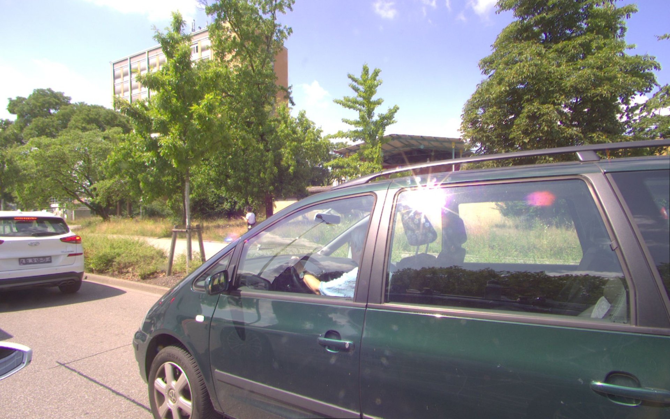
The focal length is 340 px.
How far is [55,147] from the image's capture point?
27.4 metres

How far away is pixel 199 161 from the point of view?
8.19 meters

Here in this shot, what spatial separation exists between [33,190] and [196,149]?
25175 mm

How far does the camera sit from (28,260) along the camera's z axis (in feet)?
19.6

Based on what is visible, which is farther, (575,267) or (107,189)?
(107,189)

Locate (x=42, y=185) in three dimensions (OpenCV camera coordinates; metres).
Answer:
(-21.28, -2.12, 24.84)

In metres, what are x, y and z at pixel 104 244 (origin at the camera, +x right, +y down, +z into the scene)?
(-6.51, 0.77, 9.68)

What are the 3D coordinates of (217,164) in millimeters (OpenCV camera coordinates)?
(-7026, -2922, 20406)

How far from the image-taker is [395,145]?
4794cm

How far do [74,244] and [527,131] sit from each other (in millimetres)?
14973

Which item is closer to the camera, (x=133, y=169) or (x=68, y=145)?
(x=133, y=169)

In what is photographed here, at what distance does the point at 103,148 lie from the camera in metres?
26.7

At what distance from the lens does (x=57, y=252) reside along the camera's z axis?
6.27 metres

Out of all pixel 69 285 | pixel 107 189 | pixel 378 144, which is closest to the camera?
pixel 69 285

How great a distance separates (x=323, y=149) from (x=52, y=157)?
2171 cm

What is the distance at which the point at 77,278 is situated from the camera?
6.58 meters

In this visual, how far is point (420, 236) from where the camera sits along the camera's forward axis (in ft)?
5.66

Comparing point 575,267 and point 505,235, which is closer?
point 505,235

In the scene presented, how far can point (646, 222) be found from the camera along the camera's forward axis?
1.13m

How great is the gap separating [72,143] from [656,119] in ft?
133

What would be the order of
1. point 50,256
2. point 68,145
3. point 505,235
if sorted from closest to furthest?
point 505,235 → point 50,256 → point 68,145

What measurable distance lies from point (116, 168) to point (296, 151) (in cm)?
936

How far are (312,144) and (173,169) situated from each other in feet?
34.4
